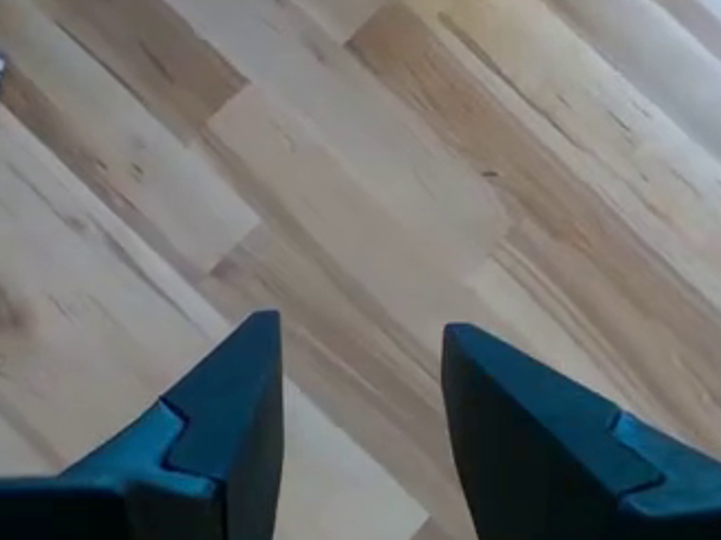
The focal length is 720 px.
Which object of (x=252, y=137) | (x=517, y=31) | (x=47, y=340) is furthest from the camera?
(x=517, y=31)

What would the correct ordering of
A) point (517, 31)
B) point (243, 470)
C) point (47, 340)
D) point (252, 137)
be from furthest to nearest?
point (517, 31), point (252, 137), point (47, 340), point (243, 470)

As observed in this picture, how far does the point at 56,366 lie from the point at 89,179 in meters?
0.08

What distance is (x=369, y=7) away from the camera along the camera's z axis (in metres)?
0.35

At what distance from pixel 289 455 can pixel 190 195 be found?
12.4cm

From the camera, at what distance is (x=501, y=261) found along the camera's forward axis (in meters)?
0.34

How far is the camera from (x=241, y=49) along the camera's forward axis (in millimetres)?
334

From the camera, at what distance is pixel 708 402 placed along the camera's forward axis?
35.0 centimetres

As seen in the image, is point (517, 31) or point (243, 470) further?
point (517, 31)

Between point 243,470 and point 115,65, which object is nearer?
point 243,470

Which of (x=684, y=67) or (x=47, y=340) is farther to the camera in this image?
(x=684, y=67)

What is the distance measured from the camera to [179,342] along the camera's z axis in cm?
31.4

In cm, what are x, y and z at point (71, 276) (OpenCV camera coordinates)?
(-12.8, 0.3, 31.0)

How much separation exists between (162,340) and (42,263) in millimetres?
63

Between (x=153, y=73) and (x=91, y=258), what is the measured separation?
3.59 inches

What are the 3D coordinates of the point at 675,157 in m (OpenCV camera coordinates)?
(0.156, -0.056, 0.363)

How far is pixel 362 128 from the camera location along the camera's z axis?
0.34 m

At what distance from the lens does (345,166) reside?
0.34 meters

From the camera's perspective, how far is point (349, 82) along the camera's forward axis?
34.0 centimetres

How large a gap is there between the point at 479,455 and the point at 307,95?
269mm

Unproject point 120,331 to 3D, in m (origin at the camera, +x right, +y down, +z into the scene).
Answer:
(-0.106, 0.027, 0.311)

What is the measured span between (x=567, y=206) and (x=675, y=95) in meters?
0.08

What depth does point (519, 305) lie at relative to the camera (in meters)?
0.34
